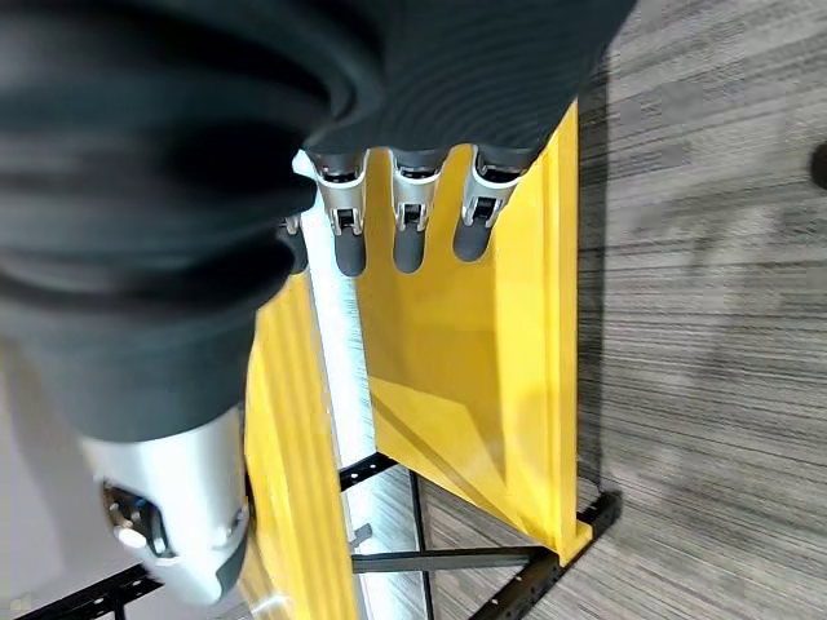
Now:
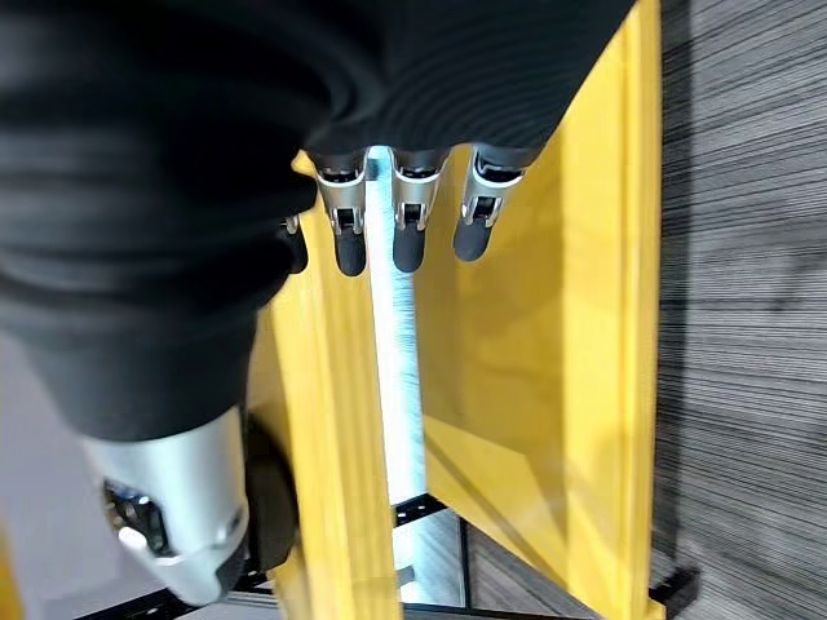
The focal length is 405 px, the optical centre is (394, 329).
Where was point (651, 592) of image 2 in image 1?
[580, 515]
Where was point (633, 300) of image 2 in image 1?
[555, 248]
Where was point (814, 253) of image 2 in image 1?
[713, 197]
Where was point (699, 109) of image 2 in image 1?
[612, 59]
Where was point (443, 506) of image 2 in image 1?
[393, 462]
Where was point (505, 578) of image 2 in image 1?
[455, 522]
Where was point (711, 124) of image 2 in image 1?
[622, 75]
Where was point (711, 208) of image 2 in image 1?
[623, 158]
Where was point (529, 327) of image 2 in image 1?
[462, 282]
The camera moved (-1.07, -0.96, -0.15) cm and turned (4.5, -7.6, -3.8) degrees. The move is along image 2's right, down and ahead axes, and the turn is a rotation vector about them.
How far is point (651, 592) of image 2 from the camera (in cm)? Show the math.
Same point in image 1: (580, 515)
Lens distortion: small
Corrected for the turn = (580, 515) rotated by (-4.5, 7.6, 3.8) degrees = (644, 586)
Parallax in x = 644 - 651 = -7 px, too small to triangulate
Depth: about 54.0 cm
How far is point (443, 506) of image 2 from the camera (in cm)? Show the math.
Same point in image 1: (393, 462)
Lens distortion: small
Corrected for the turn = (393, 462) rotated by (-4.5, 7.6, 3.8) degrees = (438, 501)
Parallax in x = 438 - 443 = -5 px, too small to triangulate
Depth: about 83.4 cm
